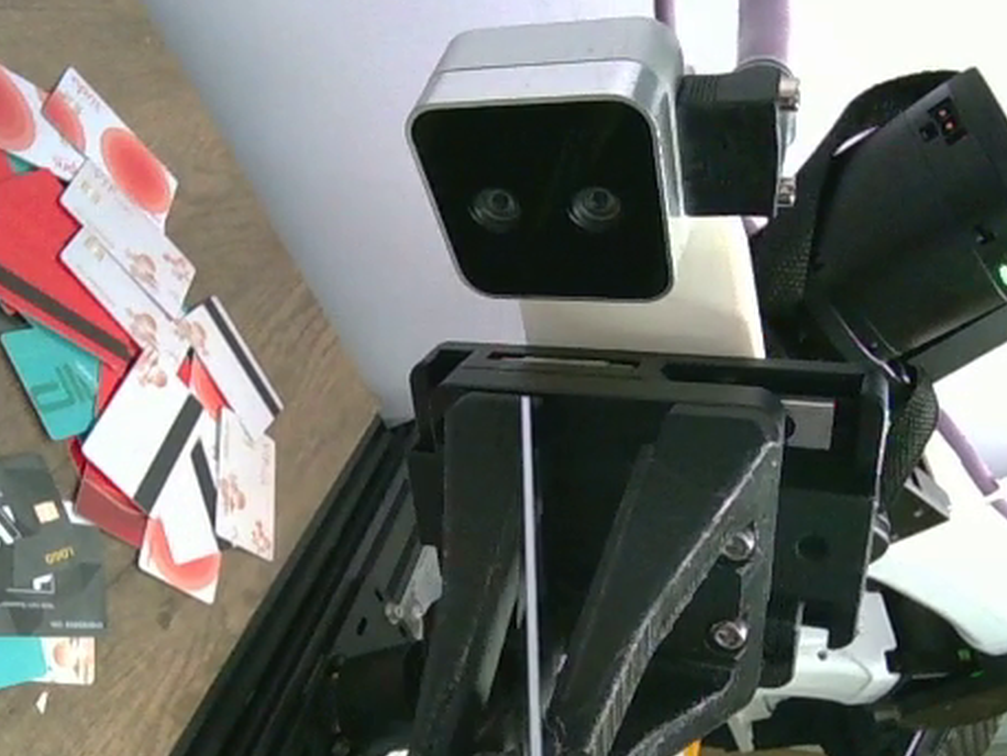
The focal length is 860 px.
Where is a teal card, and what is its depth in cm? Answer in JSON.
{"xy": [60, 379], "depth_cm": 42.0}
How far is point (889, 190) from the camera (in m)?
0.209
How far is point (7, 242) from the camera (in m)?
0.412
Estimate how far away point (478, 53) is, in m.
0.147
